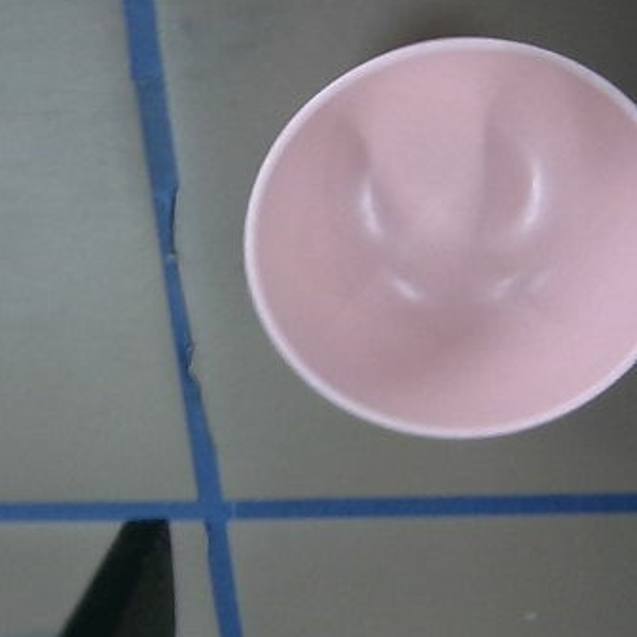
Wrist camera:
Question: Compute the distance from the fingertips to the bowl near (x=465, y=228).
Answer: 0.145 meters

